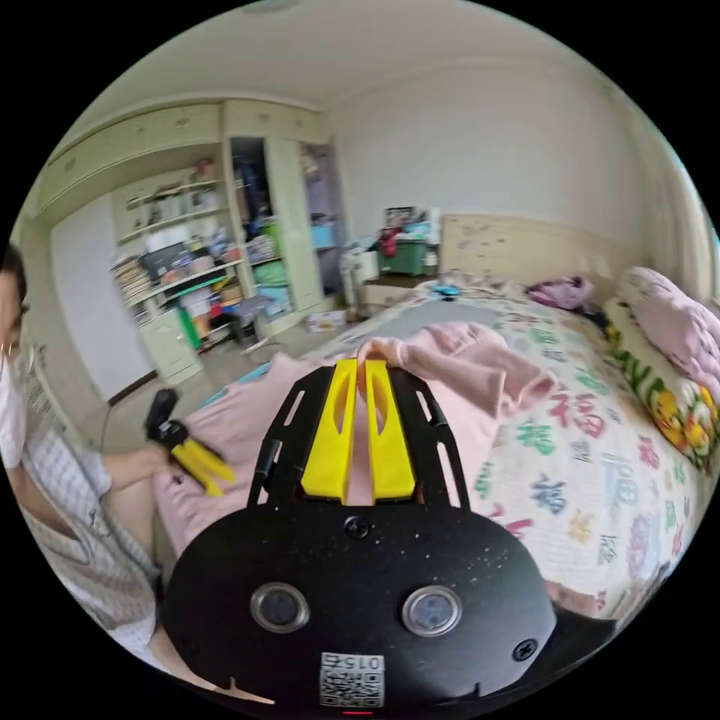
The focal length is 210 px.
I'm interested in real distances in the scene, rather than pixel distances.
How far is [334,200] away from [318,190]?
27.6cm

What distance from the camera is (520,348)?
26.69 inches

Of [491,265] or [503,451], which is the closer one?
[503,451]

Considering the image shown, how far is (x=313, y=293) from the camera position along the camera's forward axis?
241.5cm

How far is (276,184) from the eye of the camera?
1610 millimetres

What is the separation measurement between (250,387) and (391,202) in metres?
2.094

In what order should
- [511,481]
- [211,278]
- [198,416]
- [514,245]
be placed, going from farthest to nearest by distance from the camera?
[211,278] → [514,245] → [198,416] → [511,481]

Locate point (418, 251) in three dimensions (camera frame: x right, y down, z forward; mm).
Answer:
(495, -938, 1556)

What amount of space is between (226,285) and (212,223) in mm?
798

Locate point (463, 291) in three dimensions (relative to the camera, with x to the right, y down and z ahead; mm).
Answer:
(721, -509, 1297)

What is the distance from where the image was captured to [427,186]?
143.0 centimetres

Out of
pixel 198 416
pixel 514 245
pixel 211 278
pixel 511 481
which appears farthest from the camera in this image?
pixel 211 278

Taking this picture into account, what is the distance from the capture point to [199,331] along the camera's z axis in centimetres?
182.5

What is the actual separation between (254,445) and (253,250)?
2057mm

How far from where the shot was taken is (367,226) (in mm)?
2003

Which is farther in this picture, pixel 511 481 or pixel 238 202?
pixel 238 202

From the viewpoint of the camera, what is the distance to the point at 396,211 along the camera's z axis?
5.613 ft

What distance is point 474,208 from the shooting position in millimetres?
1293

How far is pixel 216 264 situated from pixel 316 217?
4.177 feet

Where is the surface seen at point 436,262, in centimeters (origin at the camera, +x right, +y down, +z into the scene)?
(67.8, -89.1, 164.0)

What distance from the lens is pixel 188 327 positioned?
1.675m

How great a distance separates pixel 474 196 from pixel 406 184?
662mm

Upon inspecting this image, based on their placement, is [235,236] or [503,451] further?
[235,236]
